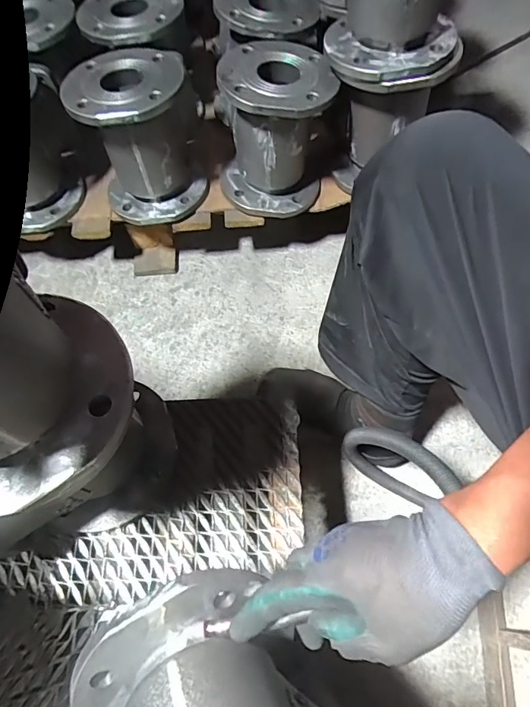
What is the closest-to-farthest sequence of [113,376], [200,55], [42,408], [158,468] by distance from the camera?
[42,408] < [113,376] < [158,468] < [200,55]

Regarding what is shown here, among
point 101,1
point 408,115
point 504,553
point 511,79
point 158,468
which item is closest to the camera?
point 504,553

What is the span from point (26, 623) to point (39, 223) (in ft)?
2.005

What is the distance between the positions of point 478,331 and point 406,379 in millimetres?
168

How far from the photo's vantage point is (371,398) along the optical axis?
61.7 centimetres

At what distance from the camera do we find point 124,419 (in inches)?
13.41

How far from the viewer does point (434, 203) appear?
0.369m

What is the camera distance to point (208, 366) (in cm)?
81.7

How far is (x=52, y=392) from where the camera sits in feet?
1.039

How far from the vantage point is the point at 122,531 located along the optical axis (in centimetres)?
50.3

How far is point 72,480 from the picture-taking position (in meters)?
0.322

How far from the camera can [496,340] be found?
37.3cm

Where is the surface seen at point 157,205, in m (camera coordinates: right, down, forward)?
(-0.188, -0.259, 0.778)

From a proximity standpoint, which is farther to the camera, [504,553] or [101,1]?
[101,1]

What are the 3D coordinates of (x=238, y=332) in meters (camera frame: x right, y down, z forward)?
(-0.051, -0.040, 0.844)

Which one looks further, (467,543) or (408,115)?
(408,115)

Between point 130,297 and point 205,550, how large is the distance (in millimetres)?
548

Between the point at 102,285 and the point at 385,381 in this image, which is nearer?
the point at 385,381

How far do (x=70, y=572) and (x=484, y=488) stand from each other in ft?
1.427

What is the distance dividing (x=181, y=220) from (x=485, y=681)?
83.1cm

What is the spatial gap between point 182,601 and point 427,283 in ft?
1.079

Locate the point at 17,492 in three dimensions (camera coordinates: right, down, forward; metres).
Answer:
(-0.175, 0.098, 0.313)

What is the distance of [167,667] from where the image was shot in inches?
12.35
